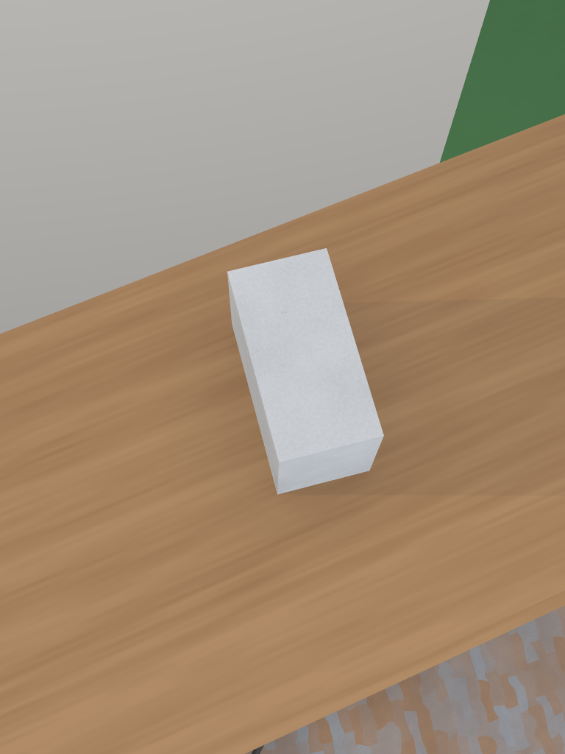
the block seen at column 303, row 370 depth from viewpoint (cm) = 30
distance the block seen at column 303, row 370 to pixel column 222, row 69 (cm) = 86
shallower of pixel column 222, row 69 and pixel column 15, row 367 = pixel column 15, row 367
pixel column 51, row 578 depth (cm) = 32
